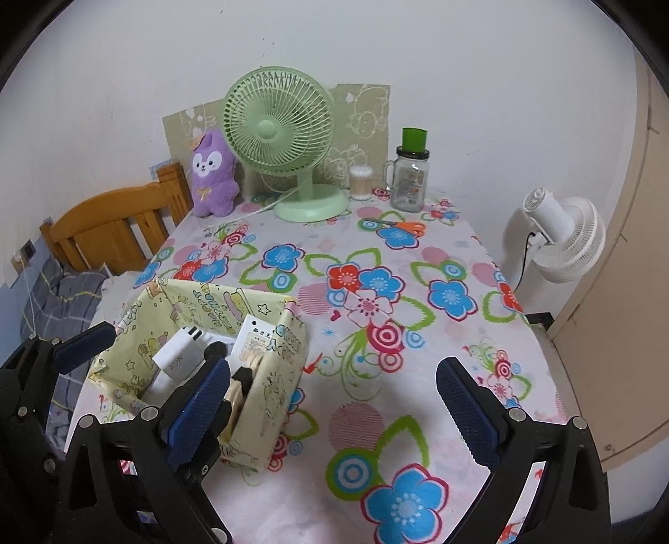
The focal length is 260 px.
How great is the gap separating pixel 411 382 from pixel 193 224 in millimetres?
598

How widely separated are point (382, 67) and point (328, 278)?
51.1 cm

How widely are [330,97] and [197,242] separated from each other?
40.0cm

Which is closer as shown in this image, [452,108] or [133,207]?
[452,108]

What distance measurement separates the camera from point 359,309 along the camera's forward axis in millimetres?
352

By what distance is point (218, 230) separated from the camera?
533 millimetres

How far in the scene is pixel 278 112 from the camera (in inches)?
13.30

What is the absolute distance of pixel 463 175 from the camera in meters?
0.61

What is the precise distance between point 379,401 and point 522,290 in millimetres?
1065

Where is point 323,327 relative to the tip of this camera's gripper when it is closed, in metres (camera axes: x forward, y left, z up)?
(0.204, 0.012, -0.017)

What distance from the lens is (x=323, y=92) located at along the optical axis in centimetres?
32.1

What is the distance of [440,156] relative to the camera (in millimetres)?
579

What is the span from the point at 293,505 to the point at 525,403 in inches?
11.24

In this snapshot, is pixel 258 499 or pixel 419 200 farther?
pixel 419 200

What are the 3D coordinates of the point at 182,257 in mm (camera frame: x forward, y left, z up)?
(468, 309, 59)

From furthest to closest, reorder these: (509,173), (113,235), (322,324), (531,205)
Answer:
(113,235) > (509,173) > (531,205) > (322,324)

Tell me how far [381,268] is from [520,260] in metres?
0.76

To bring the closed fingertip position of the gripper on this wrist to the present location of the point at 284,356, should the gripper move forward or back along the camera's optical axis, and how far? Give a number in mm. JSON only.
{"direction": "forward", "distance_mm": 89}

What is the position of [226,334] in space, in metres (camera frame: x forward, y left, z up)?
(0.299, 0.131, -0.060)

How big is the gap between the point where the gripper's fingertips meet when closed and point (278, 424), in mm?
140

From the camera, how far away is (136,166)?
55.8 cm

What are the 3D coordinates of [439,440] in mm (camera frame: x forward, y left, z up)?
(216, -111, -160)

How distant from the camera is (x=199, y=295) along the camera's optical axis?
265mm

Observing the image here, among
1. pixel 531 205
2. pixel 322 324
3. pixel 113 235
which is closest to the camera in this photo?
pixel 322 324

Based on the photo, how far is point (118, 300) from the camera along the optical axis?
47.5 centimetres

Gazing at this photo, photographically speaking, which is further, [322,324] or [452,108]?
[452,108]

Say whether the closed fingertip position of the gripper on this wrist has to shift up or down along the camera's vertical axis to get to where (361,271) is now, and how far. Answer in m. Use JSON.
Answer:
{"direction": "up", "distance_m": 0.061}
